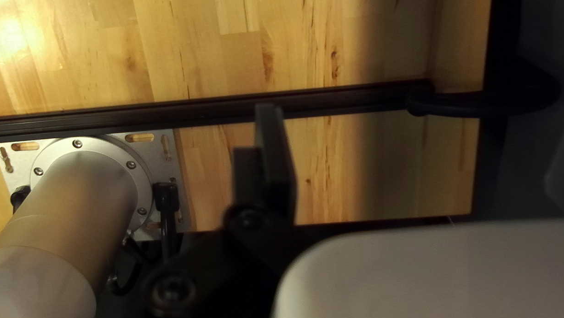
checking depth order, pixel <462, 39> or pixel <408, 275> nearer the camera? Format: JSON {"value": "pixel <408, 275>"}
Please tell me whether pixel <322, 32> or pixel <515, 205> is farther from the camera. Format: JSON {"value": "pixel <515, 205>"}
What's the depth to pixel <128, 217>? I need it in metres. Format: JSON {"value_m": 0.437}
Determine the distance from pixel <462, 39> to pixel <128, 217>. I need it in metres. Format: JSON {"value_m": 0.331}
From this vantage point, how far off is pixel <559, 48>? I need it in metres. Format: JSON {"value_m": 0.462}
